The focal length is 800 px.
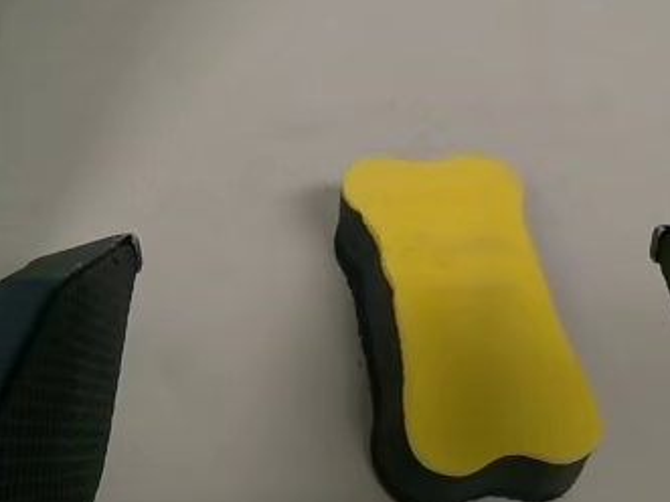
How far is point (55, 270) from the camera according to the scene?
0.264ft

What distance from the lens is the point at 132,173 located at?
0.631ft

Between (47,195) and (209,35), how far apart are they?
0.074 m

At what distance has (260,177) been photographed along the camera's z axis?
0.200m

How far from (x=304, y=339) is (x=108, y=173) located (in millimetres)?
63

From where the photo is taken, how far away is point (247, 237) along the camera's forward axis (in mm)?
189

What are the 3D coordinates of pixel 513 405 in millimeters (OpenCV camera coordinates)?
(31, 26, 139)

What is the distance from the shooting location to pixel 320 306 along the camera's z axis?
0.591 ft

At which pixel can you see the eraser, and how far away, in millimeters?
(464, 330), 147 millimeters

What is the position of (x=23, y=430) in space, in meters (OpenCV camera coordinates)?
(-0.026, 0.015, 0.066)

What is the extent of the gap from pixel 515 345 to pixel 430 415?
2.3cm

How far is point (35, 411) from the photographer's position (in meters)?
0.069

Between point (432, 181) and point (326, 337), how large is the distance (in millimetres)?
41

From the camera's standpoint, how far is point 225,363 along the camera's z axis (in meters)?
0.168

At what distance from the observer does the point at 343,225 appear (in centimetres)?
17.2

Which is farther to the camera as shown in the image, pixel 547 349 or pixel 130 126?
pixel 130 126
